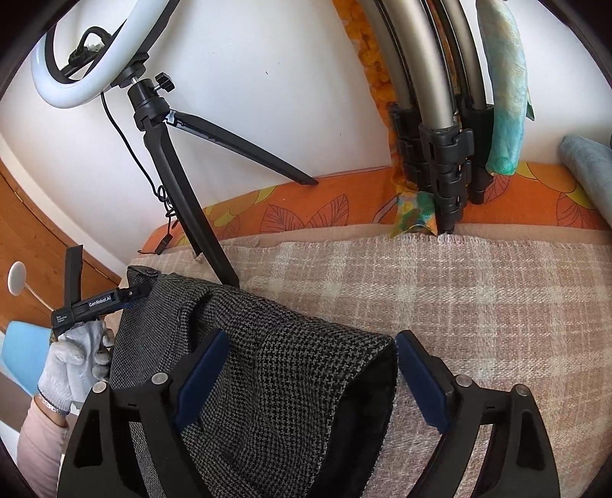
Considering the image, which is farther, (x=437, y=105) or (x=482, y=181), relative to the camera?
(x=482, y=181)

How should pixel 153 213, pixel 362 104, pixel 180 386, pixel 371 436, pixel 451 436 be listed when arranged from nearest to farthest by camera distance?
1. pixel 451 436
2. pixel 180 386
3. pixel 371 436
4. pixel 362 104
5. pixel 153 213

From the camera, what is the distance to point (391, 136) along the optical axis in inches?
5.52

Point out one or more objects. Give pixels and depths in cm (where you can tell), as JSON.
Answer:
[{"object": "glove", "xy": [72, 364]}, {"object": "clamped pole", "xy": [443, 161], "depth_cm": 8.8}]

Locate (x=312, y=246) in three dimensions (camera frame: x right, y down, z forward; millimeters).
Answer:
(3, -13, 173)

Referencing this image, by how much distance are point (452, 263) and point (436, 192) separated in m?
0.041

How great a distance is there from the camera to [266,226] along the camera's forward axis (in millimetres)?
224

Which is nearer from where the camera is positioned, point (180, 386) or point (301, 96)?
point (180, 386)

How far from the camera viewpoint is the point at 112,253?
118.0 cm

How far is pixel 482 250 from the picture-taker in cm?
10.9

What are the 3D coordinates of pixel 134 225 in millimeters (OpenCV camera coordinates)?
(-517, -114, 550)

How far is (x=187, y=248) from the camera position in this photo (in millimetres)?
285

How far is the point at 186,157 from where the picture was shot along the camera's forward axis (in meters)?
0.256

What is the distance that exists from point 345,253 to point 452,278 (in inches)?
2.79

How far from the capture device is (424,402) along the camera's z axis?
7.0 centimetres

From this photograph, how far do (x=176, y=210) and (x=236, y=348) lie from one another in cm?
11.9

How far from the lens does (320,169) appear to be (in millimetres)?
222

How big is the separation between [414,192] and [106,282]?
5.909 ft
